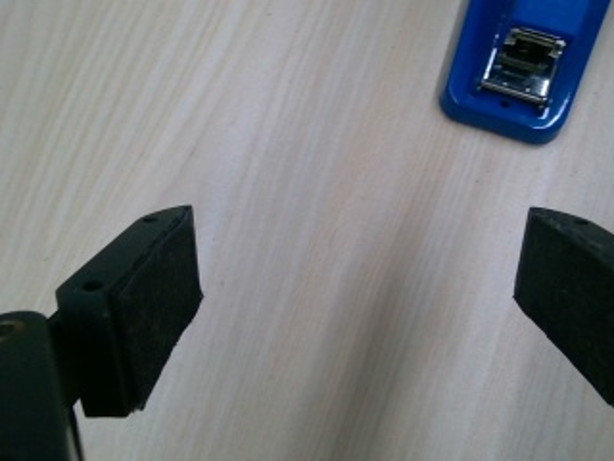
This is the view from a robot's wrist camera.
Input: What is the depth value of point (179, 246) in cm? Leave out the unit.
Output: 9.3
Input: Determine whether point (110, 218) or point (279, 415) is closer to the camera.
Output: point (279, 415)
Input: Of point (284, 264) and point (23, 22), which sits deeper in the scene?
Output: point (23, 22)
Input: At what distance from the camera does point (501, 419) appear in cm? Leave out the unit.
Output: 14.6
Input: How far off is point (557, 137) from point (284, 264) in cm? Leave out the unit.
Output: 12.2
